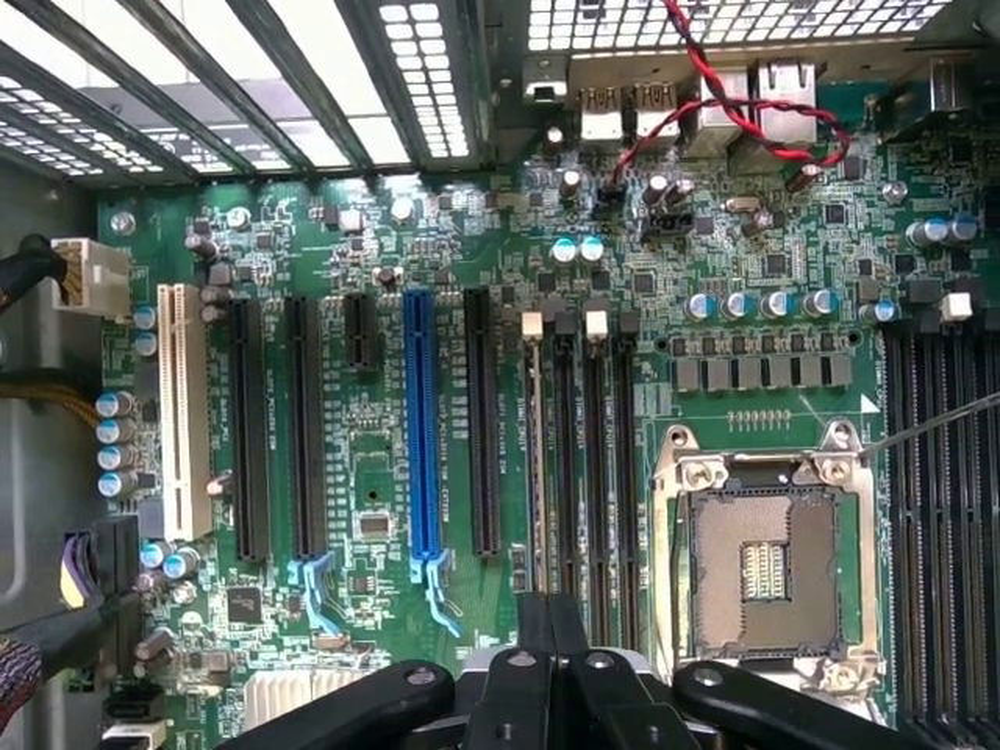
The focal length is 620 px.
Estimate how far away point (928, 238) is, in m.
0.20
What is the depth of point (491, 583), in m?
0.21
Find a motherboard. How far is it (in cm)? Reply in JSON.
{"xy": [411, 402], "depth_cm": 20.9}
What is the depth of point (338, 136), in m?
0.19
